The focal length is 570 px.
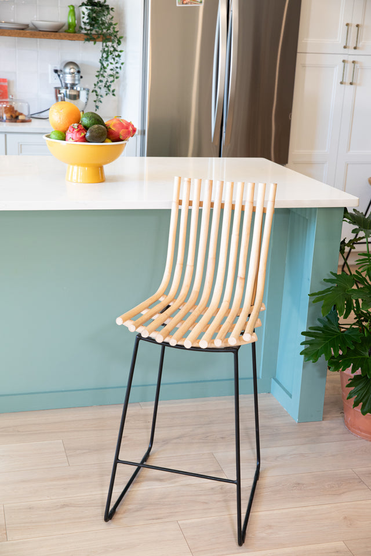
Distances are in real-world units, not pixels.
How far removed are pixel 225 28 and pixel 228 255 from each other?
1800mm

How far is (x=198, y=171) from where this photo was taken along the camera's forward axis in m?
2.29

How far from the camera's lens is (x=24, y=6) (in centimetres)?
389

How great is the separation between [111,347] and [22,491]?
2.05ft

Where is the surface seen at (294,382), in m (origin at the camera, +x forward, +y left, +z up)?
(2.26, -0.43, -0.42)

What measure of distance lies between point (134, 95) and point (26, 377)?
221 centimetres

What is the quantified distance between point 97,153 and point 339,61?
2.52 m

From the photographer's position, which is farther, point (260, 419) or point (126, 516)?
point (260, 419)

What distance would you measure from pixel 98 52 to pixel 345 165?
194 centimetres

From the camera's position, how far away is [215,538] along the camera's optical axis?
5.39 ft

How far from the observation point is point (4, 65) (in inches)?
157

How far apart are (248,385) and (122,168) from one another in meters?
1.04

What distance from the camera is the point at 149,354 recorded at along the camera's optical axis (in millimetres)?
2270

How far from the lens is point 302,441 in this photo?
2.13 m

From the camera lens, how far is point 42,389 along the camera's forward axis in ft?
7.23

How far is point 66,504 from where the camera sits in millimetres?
1741

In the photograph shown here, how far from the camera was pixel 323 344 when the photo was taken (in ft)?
6.38

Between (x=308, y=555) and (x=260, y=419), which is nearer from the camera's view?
(x=308, y=555)

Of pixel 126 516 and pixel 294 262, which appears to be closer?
pixel 126 516

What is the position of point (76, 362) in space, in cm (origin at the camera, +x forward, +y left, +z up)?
(220, 42, -33)

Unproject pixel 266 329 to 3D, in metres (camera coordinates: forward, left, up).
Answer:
(2.34, -0.33, -0.21)
